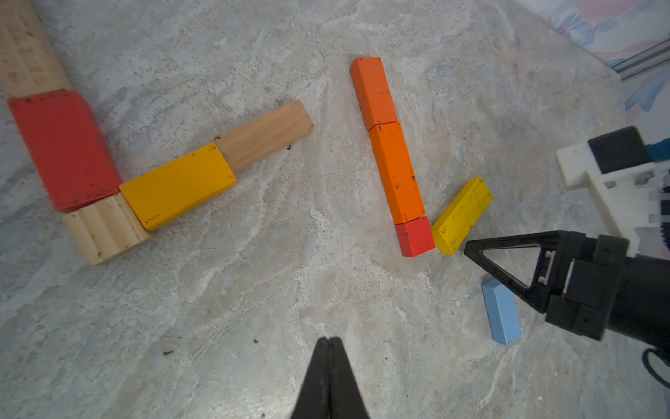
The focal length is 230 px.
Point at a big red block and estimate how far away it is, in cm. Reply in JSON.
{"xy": [63, 148], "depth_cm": 13.0}
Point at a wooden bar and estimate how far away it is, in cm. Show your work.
Location: (265, 139)
Edges: (223, 156), (307, 112)
Apparent span = sqrt((307 - 223)^2 + (156 - 112)^2) = 95 px
Real span: about 7.3 cm
Distance = focal length * real span / apparent span = 230 * 7.3 / 95 = 17.7 cm
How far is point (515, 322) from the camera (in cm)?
26.0
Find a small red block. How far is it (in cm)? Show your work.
Location: (415, 241)
Edges: (399, 241), (431, 233)
Apparent span = sqrt((431 - 399)^2 + (241 - 233)^2) = 33 px
Real span: about 3.3 cm
Distance = focal length * real span / apparent span = 230 * 3.3 / 33 = 23.0 cm
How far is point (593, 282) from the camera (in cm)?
16.2
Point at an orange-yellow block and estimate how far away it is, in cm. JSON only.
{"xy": [177, 185], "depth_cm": 14.9}
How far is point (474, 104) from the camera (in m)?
0.297
